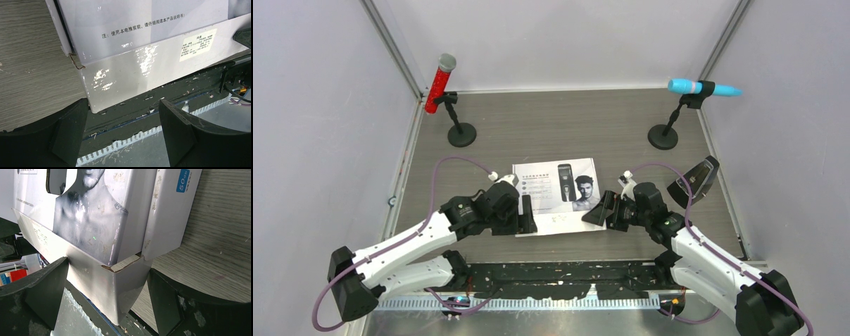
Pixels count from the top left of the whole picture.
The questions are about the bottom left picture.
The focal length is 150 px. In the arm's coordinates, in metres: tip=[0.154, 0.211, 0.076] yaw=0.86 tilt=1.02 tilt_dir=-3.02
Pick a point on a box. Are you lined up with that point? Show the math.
Box: at (101, 238)
Going straight down, the gripper lands at: (107, 270)
Gap right in the image: about 0.028 m (measured parallel to the ground, though from here the point appears left of the landing spot)
Gap up in the image: about 0.039 m
Image right, in the arm's axes = (cos(yaw), sin(yaw)) = (cos(0.86), sin(0.86)) = (0.652, 0.758)
Image up, in the arm's axes = (-sin(yaw), cos(yaw)) = (-0.758, 0.652)
Move = gap right * image right + gap up * image up = 0.028 * (0.652, 0.758) + 0.039 * (-0.758, 0.652) = (-0.011, 0.047) m
Goal = tip + move = (0.154, 0.211) + (-0.011, 0.047) = (0.143, 0.258) m
Distance to move = sqrt((-0.011)^2 + 0.047^2) = 0.048 m
Lined up (within 0.02 m)? 0.048 >= 0.02, so no
